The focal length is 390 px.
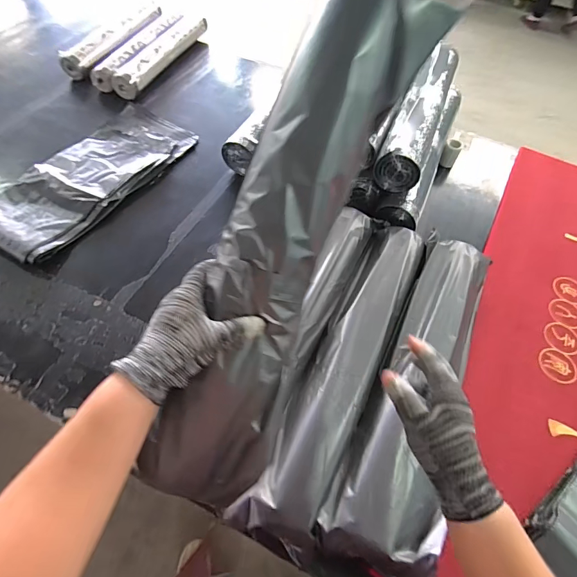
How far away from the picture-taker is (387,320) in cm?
69.0

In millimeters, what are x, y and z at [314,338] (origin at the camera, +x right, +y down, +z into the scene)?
(46, 87, 683)

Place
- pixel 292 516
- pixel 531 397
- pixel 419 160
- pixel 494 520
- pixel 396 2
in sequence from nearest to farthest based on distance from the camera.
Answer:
pixel 494 520 < pixel 396 2 < pixel 292 516 < pixel 531 397 < pixel 419 160

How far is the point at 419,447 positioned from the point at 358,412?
23.9 cm

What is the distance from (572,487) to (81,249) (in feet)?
3.244

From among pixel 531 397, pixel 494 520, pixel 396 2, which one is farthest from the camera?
pixel 531 397

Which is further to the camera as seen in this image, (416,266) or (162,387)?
(416,266)

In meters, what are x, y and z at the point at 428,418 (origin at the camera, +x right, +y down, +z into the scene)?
(0.135, 0.125, 0.378)

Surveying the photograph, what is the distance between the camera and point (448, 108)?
3.376 ft

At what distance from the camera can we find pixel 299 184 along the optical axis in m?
0.397

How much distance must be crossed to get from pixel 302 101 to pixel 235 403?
0.321 m

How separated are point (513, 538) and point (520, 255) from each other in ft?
2.410

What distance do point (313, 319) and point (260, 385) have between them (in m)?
0.283

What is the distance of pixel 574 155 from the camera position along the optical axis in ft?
7.557

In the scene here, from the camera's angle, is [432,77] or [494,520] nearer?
[494,520]

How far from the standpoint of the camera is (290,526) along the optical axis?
50.5cm

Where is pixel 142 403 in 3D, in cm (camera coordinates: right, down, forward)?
(-13.0, 10.2, 34.5)

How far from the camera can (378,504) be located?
0.539 m

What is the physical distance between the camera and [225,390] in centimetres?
39.1

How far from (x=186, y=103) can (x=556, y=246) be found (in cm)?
101.8

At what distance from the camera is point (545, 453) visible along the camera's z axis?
664mm

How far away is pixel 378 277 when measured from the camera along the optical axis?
71.8 cm

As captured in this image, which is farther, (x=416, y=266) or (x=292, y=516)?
(x=416, y=266)
